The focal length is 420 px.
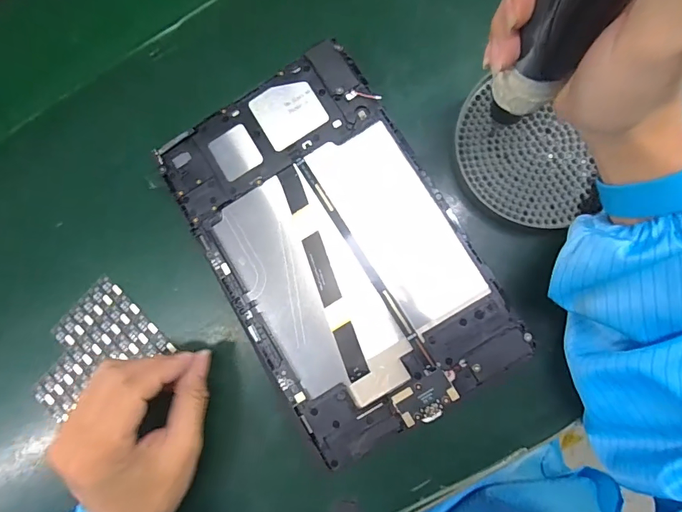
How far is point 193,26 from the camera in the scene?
31.2 cm

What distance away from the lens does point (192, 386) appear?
0.853 ft

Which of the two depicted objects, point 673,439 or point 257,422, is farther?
point 257,422

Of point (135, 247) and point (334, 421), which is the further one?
point (135, 247)

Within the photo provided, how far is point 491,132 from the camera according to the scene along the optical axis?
0.931 ft

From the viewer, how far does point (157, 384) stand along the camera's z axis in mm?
241

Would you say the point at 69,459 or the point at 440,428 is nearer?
the point at 69,459

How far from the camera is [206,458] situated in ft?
0.97

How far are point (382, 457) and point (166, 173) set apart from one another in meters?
0.25

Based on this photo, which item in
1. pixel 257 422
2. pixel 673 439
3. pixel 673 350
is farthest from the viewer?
pixel 257 422

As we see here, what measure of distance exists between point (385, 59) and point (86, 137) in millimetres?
244

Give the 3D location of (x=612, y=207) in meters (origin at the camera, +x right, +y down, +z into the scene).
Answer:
(0.147, -0.026, 0.225)

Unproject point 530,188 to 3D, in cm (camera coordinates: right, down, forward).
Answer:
(12.7, -4.5, 27.9)

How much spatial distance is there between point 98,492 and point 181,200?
0.576ft

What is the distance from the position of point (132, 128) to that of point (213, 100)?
0.07 metres

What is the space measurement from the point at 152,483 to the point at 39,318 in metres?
0.23

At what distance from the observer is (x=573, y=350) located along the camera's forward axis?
254mm

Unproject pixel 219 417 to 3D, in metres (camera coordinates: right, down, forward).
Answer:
(-0.088, 0.117, 0.300)

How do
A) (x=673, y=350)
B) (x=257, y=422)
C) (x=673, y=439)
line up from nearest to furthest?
(x=673, y=350) < (x=673, y=439) < (x=257, y=422)

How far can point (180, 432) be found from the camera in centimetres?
25.0

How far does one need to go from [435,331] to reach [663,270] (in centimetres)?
12.1

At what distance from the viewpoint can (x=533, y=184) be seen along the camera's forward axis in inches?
10.97

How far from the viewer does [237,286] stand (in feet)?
0.90
